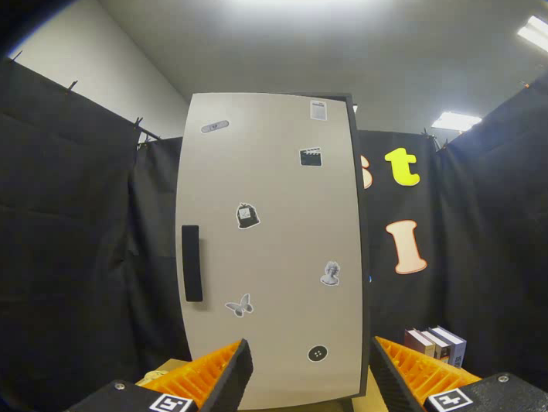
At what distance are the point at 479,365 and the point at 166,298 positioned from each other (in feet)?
4.803

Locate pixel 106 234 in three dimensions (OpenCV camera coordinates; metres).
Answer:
(-0.777, 0.115, 0.972)

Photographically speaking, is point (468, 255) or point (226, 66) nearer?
point (468, 255)

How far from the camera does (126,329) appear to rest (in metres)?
0.875

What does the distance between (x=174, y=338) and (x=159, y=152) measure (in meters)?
1.021

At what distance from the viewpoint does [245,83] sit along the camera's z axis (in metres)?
2.469

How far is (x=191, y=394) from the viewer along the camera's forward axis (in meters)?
0.078

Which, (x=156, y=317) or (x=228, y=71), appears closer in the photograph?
(x=156, y=317)

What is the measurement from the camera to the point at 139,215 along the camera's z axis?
1.089 m

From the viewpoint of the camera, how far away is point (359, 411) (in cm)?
43.1

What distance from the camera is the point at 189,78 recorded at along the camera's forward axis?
2.355 meters

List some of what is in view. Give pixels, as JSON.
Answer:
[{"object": "black vertical handle", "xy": [191, 262]}, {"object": "tall light-grey cabinet", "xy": [275, 248]}]

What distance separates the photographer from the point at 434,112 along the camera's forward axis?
2437mm

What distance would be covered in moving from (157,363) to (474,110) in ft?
12.676

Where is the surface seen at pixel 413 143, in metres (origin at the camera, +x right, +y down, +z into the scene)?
(0.938, -0.526, 1.517)

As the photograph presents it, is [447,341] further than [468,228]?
No

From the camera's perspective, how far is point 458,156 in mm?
1175

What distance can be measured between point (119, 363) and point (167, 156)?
115.9cm
